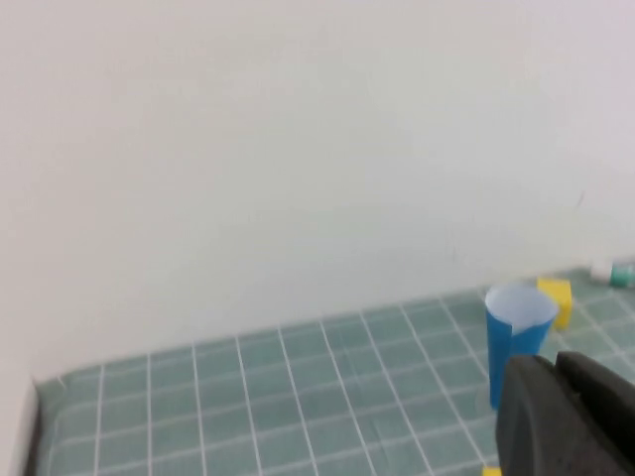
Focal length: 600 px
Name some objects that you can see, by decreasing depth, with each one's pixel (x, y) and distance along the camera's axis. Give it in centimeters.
- green and white bottle: [615, 275]; 75.3 cm
- yellow block: [560, 291]; 69.3 cm
- blue cup: [519, 316]; 54.0 cm

